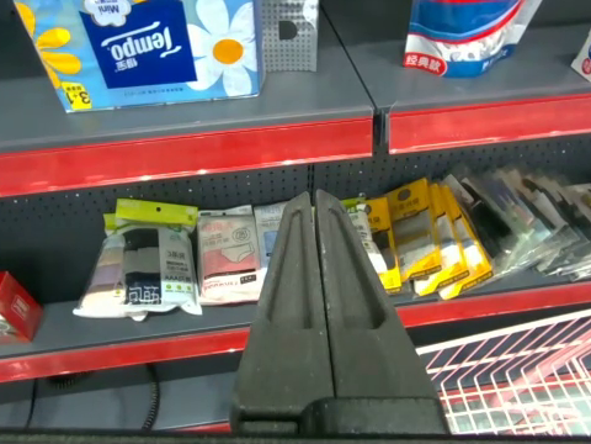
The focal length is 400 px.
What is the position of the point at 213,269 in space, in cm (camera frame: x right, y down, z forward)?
(-15.3, 9.0, 74.9)

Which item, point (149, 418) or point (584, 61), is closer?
point (584, 61)

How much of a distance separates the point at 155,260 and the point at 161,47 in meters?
0.46

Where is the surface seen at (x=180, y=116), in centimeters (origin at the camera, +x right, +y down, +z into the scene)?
(-11.6, -10.6, 40.0)

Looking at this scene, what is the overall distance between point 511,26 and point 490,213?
1.465ft

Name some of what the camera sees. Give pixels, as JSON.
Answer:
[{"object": "cart", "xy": [537, 369]}]

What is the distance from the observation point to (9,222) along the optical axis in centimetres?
78.6

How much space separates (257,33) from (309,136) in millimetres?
112

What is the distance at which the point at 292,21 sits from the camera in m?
0.42

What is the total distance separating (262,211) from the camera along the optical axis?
2.692 feet

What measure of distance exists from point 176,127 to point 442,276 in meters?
0.60

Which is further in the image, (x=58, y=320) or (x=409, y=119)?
(x=58, y=320)

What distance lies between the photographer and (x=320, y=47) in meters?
0.51

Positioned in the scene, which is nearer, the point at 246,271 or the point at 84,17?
the point at 84,17

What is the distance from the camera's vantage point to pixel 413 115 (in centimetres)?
43.1

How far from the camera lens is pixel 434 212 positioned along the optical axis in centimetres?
85.0

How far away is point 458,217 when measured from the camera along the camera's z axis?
32.91 inches

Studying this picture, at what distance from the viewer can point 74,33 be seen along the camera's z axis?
0.35 m
